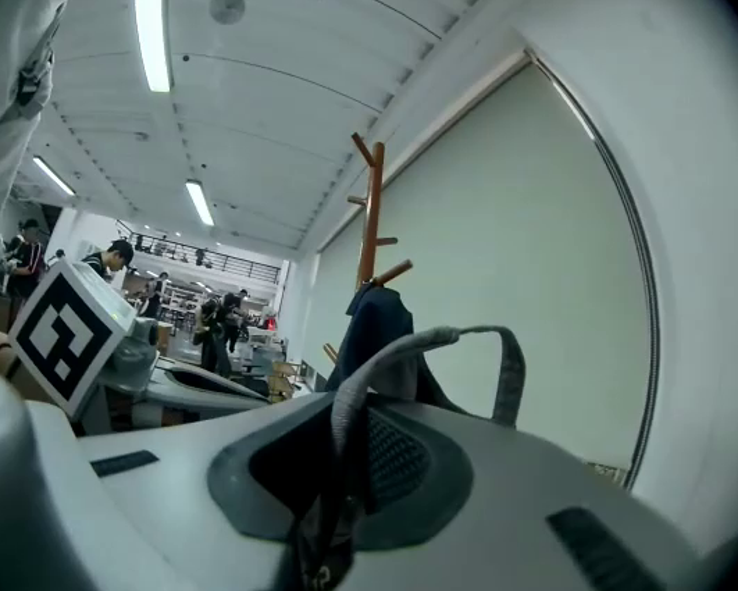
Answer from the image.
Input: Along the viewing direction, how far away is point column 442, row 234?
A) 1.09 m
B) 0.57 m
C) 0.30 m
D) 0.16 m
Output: A
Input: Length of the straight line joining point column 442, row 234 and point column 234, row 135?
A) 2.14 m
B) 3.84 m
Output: A
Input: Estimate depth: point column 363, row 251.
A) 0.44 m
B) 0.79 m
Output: A
